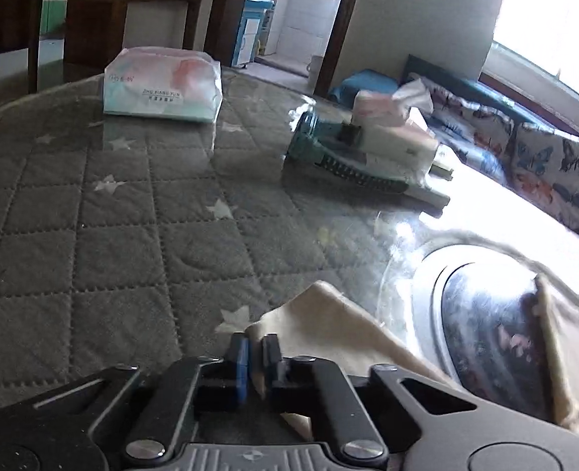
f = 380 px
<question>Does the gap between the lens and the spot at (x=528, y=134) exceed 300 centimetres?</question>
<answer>No.</answer>
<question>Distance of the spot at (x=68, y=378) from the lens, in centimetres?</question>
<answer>13.1 centimetres.</answer>
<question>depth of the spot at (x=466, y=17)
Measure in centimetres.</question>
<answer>158.1 centimetres.</answer>
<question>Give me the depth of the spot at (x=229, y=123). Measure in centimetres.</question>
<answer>38.3 centimetres.</answer>
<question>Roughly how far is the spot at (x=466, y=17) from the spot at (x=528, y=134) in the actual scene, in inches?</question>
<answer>27.0 inches.</answer>
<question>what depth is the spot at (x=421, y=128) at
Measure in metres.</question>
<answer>0.371 metres.</answer>
